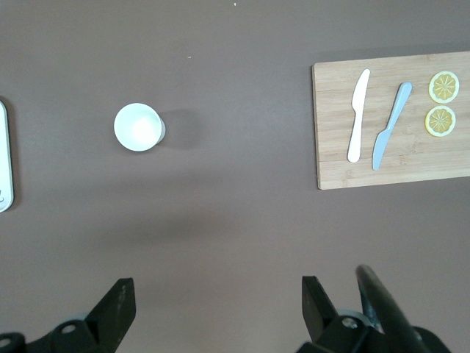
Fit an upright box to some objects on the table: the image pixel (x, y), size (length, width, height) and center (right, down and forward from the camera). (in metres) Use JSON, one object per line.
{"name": "white plastic object", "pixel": [138, 127], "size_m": [0.076, 0.074, 0.073], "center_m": [-0.164, -0.085, 0.504]}

